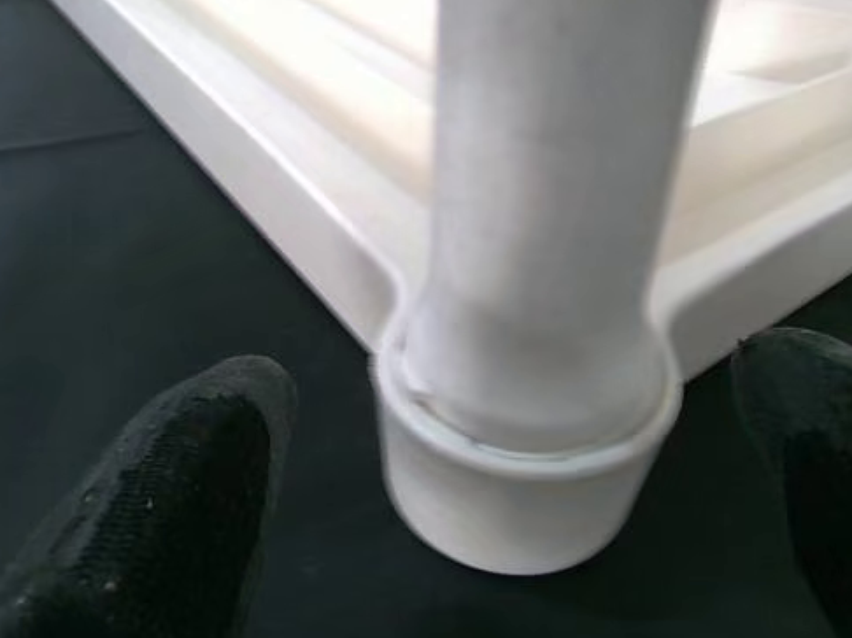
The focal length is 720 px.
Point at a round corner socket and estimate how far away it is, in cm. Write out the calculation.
Position in the image: (502, 512)
Edges: (383, 457), (649, 465)
Apparent size = √((649 - 383)² + (465 - 457)²) = 266 px
Actual size ≈ 4.7 cm
Distance from the camera = focal length × actual size / apparent size = 720 × 4.7 / 266 = 12.7 cm
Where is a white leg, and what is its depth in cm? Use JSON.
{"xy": [528, 381], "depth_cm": 10.3}
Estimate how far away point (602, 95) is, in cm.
7.6
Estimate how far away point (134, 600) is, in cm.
6.0
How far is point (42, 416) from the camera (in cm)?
16.1
